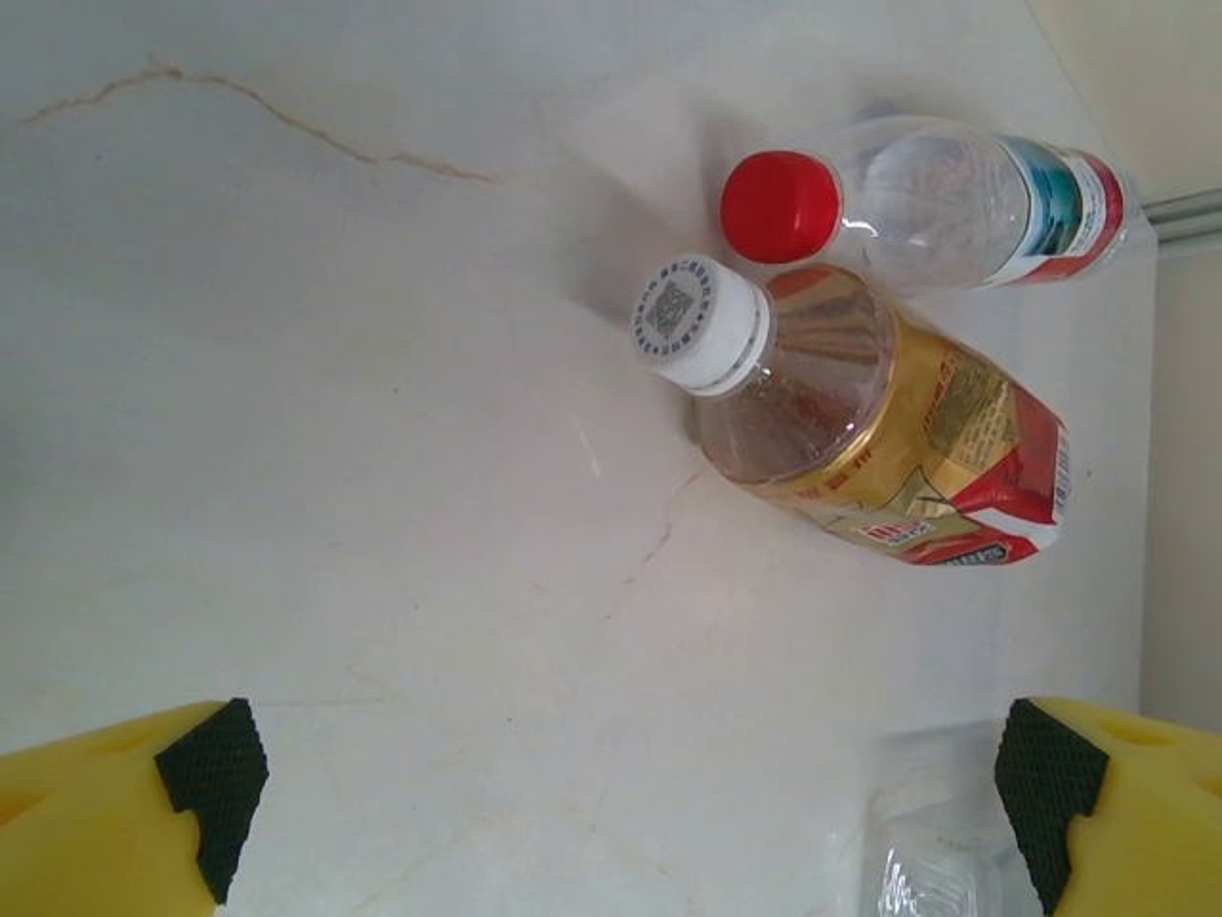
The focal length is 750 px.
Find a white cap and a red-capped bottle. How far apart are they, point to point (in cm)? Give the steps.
White cap: at (701, 321), depth ≈ 16.8 cm
Red-capped bottle: at (946, 193), depth ≈ 23.4 cm
Difference across the image ≈ 10.0 cm
Depth difference = 23.4 - 16.8 = 6.6 cm
Straight-line distance = sqrt(difference across the image^2 + depth difference^2) = sqrt(10.0^2 + 6.6^2) = 12.0 cm
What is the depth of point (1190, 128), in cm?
56.2
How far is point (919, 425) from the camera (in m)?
0.201
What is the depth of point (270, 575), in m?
0.145
